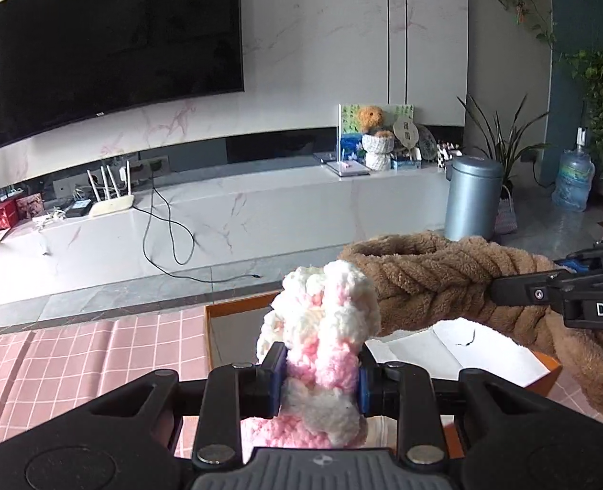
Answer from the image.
[request] The spot at column 240, row 23 and the spot at column 579, row 133: which of them is farther from the lens?
[reply] The spot at column 579, row 133 lies farther out.
[request] the camera and the spot at column 452, row 174 more than 2 m apart?
[reply] no
[request] Estimate how far the spot at column 341, row 62 lies from the spot at column 100, row 268 in the physical scene.
[reply] Around 1.4 m.
